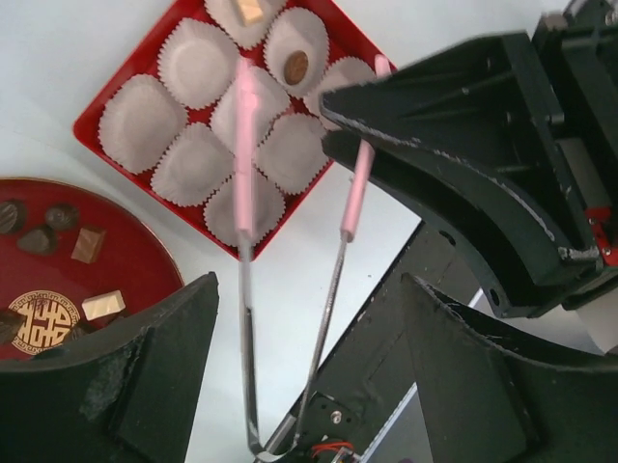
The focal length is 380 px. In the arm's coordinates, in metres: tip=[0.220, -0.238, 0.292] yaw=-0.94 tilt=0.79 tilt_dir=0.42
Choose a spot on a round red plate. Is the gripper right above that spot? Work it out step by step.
Round red plate: at (133, 265)
Going straight down, the gripper lands at: (260, 223)
Gap right in the image ≈ -0.134 m
Gap up in the image ≈ -0.042 m
Image right, in the arm's axes = (cos(yaw), sin(yaw)) = (cos(-0.94), sin(-0.94)) = (0.590, -0.808)
Image up, in the arm's axes = (-sin(yaw), cos(yaw)) = (0.808, 0.590)
Move = gap right × image right + gap up × image up = -0.134 × (0.590, -0.808) + (-0.042) × (0.808, 0.590) = (-0.113, 0.083) m
New position = tip + move = (0.220, -0.238) + (-0.113, 0.083) = (0.107, -0.155) m
Distance to move = √((-0.113)² + 0.083²) = 0.140 m
Lined up (within 0.02 m)? 0.140 ≥ 0.02, so no
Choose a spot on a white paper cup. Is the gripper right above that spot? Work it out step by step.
White paper cup: at (142, 118)
Going straight down, the gripper lands at: (260, 223)
Gap right in the image ≈ -0.115 m
Gap up in the image ≈ 0.110 m
Image right, in the arm's axes = (cos(yaw), sin(yaw)) = (cos(-0.94), sin(-0.94)) = (0.590, -0.808)
Image up, in the arm's axes = (-sin(yaw), cos(yaw)) = (0.808, 0.590)
Move = gap right × image right + gap up × image up = -0.115 × (0.590, -0.808) + 0.110 × (0.808, 0.590) = (0.021, 0.158) m
New position = tip + move = (0.220, -0.238) + (0.021, 0.158) = (0.241, -0.080) m
Distance to move = √(0.021² + 0.158²) = 0.159 m
Lined up (within 0.02 m)? 0.159 ≥ 0.02, so no
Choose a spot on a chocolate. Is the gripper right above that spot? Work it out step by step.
Chocolate: at (14, 212)
Going straight down, the gripper lands at: (260, 223)
Gap right in the image ≈ -0.235 m
Gap up in the image ≈ 0.018 m
Image right, in the arm's axes = (cos(yaw), sin(yaw)) = (cos(-0.94), sin(-0.94)) = (0.590, -0.808)
Image up, in the arm's axes = (-sin(yaw), cos(yaw)) = (0.808, 0.590)
Move = gap right × image right + gap up × image up = -0.235 × (0.590, -0.808) + 0.018 × (0.808, 0.590) = (-0.124, 0.200) m
New position = tip + move = (0.220, -0.238) + (-0.124, 0.200) = (0.096, -0.038) m
Distance to move = √((-0.124)² + 0.200²) = 0.235 m
Lined up (within 0.02 m)? 0.235 ≥ 0.02, so no
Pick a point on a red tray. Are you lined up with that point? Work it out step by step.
Red tray: at (349, 42)
Going straight down, the gripper lands at: (260, 223)
Gap right in the image ≈ 0.094 m
Gap up in the image ≈ 0.186 m
Image right, in the arm's axes = (cos(yaw), sin(yaw)) = (cos(-0.94), sin(-0.94)) = (0.590, -0.808)
Image up, in the arm's axes = (-sin(yaw), cos(yaw)) = (0.808, 0.590)
Move = gap right × image right + gap up × image up = 0.094 × (0.590, -0.808) + 0.186 × (0.808, 0.590) = (0.206, 0.034) m
New position = tip + move = (0.220, -0.238) + (0.206, 0.034) = (0.426, -0.204) m
Distance to move = √(0.206² + 0.034²) = 0.209 m
Lined up (within 0.02 m)? 0.209 ≥ 0.02, so no
